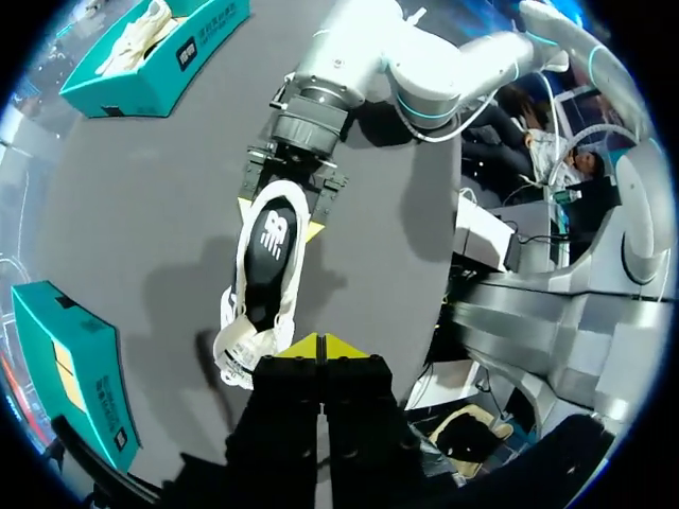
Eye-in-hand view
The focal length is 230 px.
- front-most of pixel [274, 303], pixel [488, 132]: pixel [274, 303]
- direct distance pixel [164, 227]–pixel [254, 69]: 34.0 cm
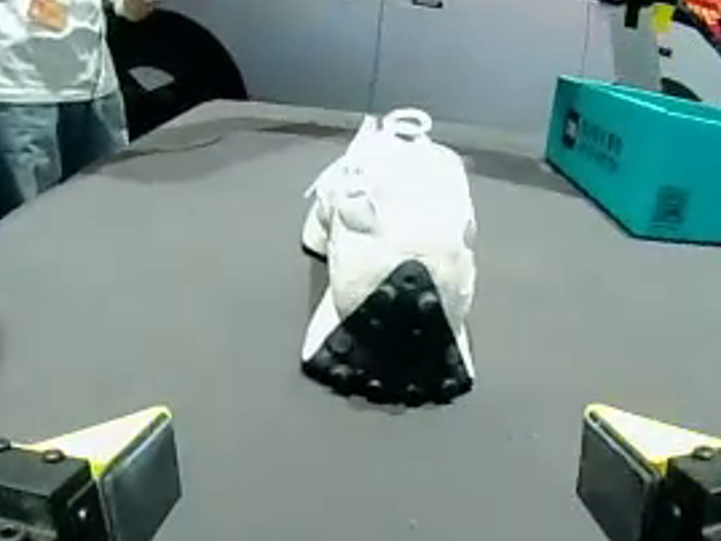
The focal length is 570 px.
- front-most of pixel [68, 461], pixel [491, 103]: pixel [68, 461]
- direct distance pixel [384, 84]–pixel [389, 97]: 7.3 cm
